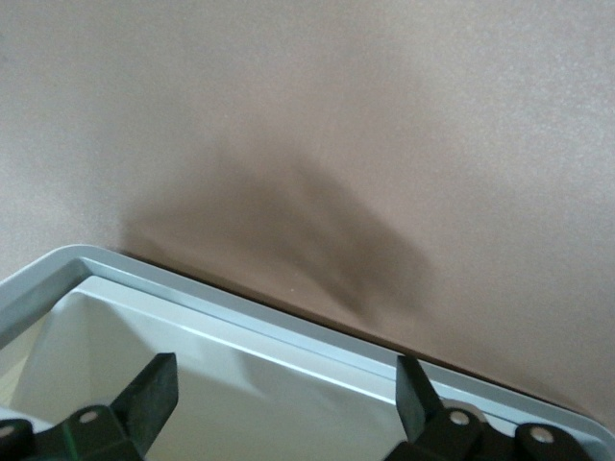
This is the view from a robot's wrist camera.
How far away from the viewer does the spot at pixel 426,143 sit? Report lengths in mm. 138
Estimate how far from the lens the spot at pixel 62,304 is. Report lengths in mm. 166
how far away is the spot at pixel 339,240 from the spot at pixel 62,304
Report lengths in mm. 128
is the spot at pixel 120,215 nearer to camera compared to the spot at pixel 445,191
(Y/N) N.
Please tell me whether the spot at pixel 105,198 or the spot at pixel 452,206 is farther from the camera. spot at pixel 105,198
